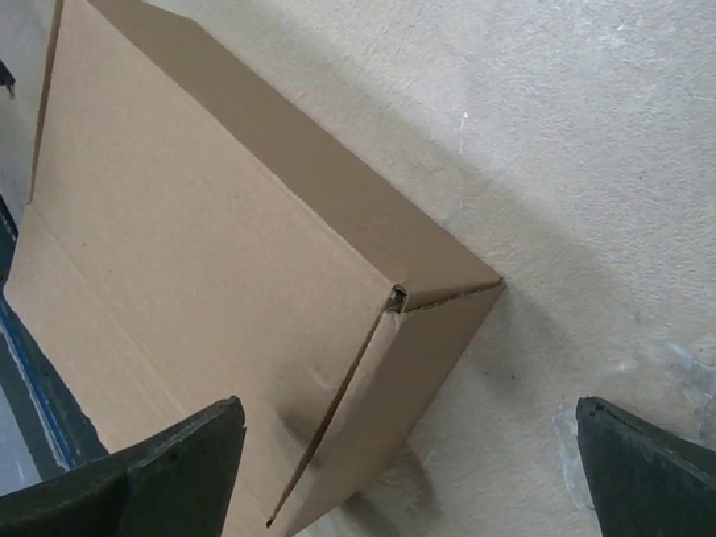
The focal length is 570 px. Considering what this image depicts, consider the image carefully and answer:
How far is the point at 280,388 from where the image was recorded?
0.521 ft

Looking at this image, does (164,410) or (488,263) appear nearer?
(488,263)

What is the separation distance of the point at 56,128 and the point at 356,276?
154mm

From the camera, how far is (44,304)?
25.3 cm

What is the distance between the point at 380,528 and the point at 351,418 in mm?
87

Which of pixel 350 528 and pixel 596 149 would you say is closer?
pixel 596 149

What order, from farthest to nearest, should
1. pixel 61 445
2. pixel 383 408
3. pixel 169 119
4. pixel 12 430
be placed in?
pixel 12 430, pixel 61 445, pixel 169 119, pixel 383 408

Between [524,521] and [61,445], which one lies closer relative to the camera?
[524,521]

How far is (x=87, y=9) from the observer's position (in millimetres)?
204

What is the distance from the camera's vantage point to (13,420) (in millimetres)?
439

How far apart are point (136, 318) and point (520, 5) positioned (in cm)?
15.7

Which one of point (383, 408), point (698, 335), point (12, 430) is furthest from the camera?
point (12, 430)

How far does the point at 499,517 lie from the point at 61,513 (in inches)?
5.39

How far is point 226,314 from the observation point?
172 millimetres

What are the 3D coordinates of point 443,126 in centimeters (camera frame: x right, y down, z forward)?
(2.6, -4.3, 17.3)

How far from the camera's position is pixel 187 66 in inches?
7.74

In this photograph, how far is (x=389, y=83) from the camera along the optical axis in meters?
0.185

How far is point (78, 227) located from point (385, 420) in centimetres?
14.0

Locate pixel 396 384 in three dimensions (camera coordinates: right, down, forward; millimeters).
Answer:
(11, 31, 153)

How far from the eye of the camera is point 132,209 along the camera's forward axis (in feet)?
0.655

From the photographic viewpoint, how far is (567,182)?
0.488ft

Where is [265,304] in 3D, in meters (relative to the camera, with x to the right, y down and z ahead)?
(-0.025, 0.010, 0.160)

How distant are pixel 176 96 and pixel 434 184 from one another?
0.081 meters
